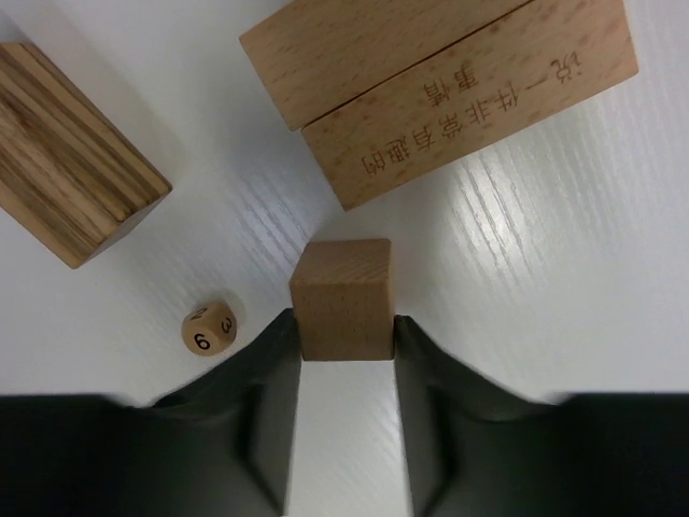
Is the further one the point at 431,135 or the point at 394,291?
the point at 394,291

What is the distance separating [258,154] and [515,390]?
133 millimetres

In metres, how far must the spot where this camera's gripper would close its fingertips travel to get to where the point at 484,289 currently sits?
0.052

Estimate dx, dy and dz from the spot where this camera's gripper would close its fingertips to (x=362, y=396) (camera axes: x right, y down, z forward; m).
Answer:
(0.007, 0.035, 0.031)

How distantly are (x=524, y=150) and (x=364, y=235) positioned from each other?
0.058 m

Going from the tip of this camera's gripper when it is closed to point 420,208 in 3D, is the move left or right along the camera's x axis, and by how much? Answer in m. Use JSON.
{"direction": "right", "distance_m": 0.025}

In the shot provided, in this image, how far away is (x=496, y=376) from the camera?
168 mm

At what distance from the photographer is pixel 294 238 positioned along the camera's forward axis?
150 millimetres

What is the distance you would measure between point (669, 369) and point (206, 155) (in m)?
0.186

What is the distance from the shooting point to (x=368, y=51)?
0.096 m

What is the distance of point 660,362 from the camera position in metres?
0.157

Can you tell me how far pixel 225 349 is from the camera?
0.175 meters

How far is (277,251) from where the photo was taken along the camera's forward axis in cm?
15.3

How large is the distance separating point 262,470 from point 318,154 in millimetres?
73

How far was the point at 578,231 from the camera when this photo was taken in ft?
0.454

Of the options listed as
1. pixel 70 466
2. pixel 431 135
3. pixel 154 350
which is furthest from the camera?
pixel 154 350

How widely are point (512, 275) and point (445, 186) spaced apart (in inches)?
1.59

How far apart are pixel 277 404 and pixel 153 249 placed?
92mm

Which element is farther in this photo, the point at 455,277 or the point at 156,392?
the point at 156,392

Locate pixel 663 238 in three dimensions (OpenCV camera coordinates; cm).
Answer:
(10.1, -0.8, 13.6)

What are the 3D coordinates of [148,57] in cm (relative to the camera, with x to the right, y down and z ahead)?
(-6.3, -6.3, 12.8)

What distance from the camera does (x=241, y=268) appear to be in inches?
6.21

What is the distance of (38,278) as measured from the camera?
0.169m

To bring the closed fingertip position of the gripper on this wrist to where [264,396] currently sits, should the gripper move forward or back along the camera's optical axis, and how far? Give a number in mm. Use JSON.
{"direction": "back", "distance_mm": 65}

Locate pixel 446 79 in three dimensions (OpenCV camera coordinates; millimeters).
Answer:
(22, -43, 98)

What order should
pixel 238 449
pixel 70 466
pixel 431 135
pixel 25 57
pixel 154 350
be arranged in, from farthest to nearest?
pixel 154 350 → pixel 25 57 → pixel 431 135 → pixel 238 449 → pixel 70 466
